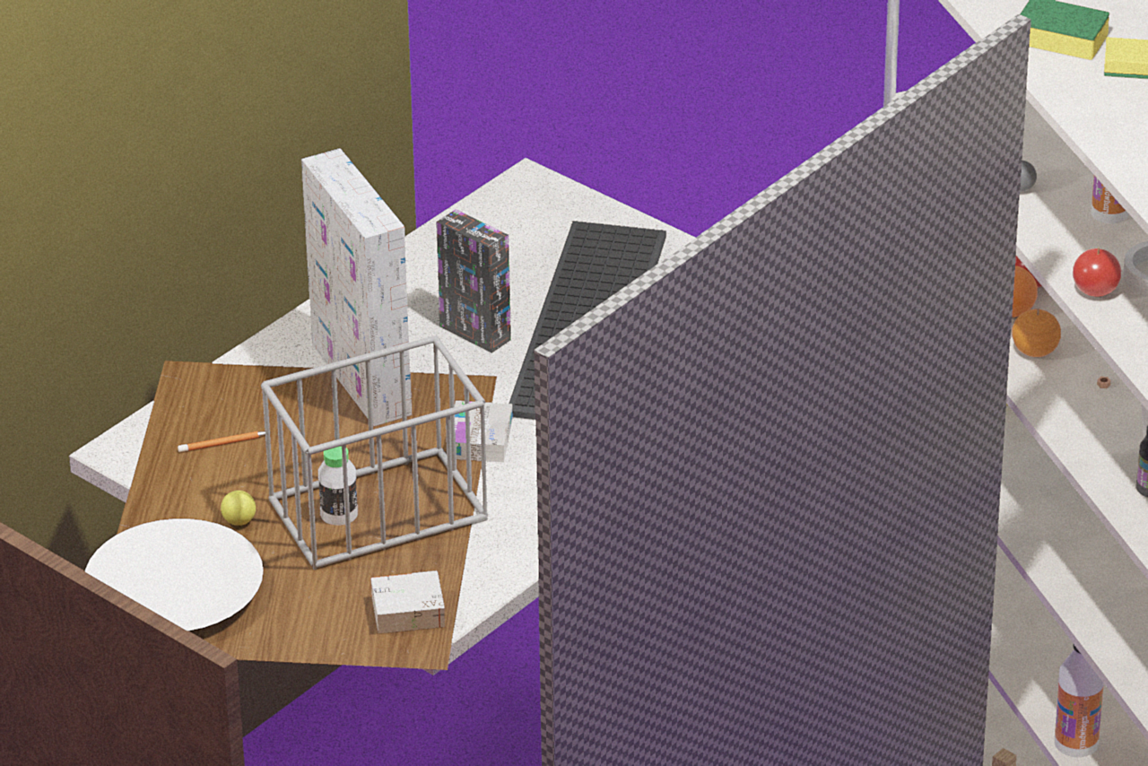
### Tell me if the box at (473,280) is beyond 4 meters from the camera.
yes

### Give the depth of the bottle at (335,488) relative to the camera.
The camera is 5.22 meters from the bottle at (335,488).

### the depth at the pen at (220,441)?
The depth is 5.38 meters.

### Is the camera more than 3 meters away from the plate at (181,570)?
yes

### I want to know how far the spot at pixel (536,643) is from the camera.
That's 6.50 meters.

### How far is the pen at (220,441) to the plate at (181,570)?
0.26 meters or so.

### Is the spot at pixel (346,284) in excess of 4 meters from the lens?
yes

